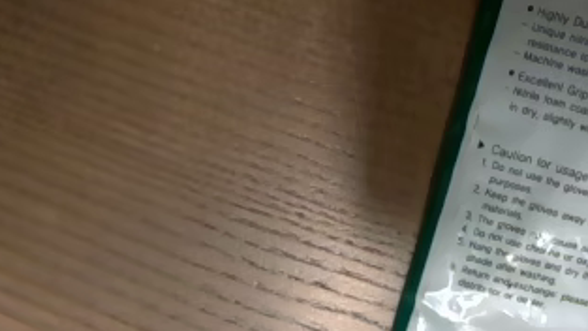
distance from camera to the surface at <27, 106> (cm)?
about 19.1 cm
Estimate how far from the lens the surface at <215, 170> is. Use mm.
about 177 mm
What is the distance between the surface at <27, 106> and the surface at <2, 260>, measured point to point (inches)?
about 1.9 in
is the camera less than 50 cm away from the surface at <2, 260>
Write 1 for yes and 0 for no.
1
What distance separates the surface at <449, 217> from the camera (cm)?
about 15.0 cm
